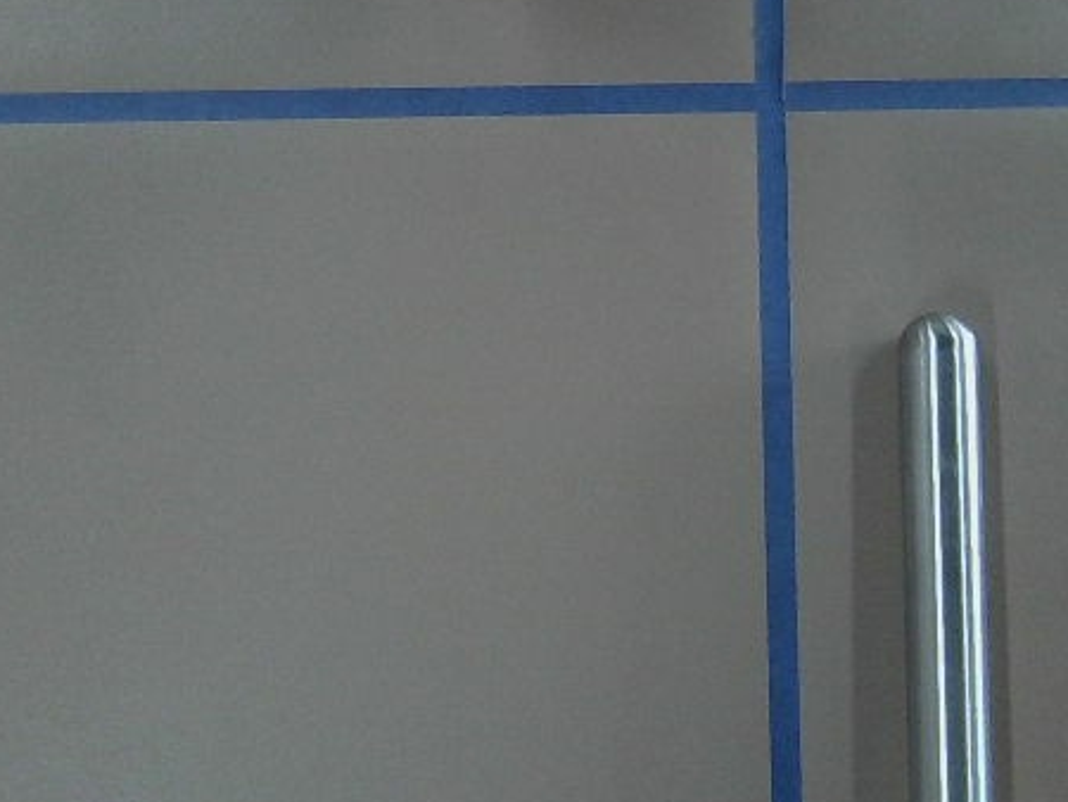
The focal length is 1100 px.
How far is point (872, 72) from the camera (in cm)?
36.6
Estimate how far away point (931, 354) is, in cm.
34.7
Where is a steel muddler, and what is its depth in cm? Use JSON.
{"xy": [941, 627], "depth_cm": 34.6}
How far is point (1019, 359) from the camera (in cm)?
36.3
